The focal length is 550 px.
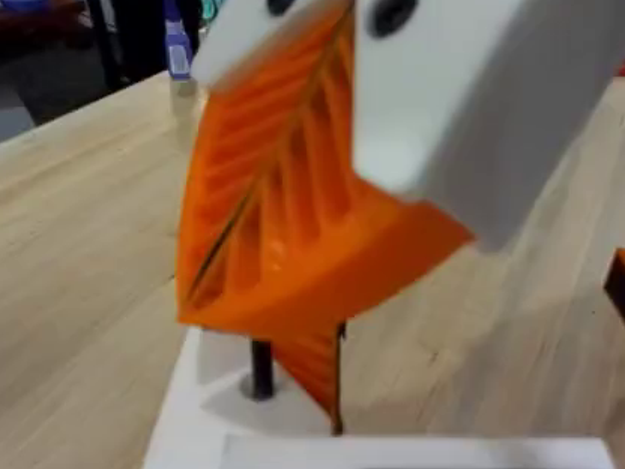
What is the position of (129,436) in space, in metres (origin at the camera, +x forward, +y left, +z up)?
(0.328, 0.107, -0.119)

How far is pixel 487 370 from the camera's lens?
1.190 feet

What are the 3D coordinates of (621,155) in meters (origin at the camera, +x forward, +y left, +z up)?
(0.597, -0.349, 0.089)

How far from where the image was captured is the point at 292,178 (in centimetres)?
12.5

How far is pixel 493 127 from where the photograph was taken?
95mm

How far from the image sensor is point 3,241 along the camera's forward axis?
486mm

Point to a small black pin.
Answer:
(262, 373)

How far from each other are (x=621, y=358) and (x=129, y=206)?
1.413ft

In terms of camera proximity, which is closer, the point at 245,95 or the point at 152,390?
the point at 245,95

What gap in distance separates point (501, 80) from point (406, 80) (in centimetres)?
1.6

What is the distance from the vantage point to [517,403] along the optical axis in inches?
13.44

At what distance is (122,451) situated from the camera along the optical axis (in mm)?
320

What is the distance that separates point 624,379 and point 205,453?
1.120ft

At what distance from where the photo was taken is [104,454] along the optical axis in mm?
319

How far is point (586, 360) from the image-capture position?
14.48 inches

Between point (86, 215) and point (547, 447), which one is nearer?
point (547, 447)

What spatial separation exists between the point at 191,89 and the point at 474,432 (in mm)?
585

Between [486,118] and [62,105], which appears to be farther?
[62,105]

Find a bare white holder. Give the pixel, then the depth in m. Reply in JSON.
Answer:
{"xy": [199, 418], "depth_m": 0.116}
